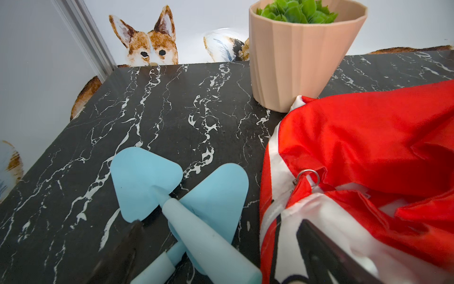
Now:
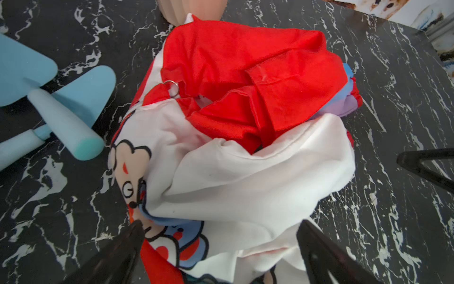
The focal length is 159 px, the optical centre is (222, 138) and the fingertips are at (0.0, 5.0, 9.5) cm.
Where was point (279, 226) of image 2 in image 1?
out of view
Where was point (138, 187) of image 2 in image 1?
out of view
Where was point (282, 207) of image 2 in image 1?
out of view
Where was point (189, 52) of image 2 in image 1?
[314, 132]
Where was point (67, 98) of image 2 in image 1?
[194, 204]
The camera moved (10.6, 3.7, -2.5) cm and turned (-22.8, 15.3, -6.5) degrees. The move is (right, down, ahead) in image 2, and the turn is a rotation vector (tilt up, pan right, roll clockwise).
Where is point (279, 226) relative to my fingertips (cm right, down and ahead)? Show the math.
In image 1: out of view, so can't triangulate
Estimated depth ≈ 14.4 cm
Right of the camera ≈ 5.2 cm
Down from the camera ≈ 7.4 cm
From the fingertips = (right, down, depth) - fingertips = (5.2, 7.4, 14.4) - (0.0, 5.0, 9.5) = (5.2, 2.4, 4.9) cm
Between the fingers? no
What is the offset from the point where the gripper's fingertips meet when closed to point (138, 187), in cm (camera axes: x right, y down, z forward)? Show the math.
In image 1: out of view, so can't triangulate
Estimated depth ≈ 13.7 cm
Right of the camera ≈ -7.2 cm
Down from the camera ≈ 3.9 cm
From the fingertips = (right, down, depth) - fingertips = (-7.2, 3.9, 13.7) - (0.0, 5.0, 9.5) = (-7.2, -1.1, 4.2) cm
Between the fingers? no
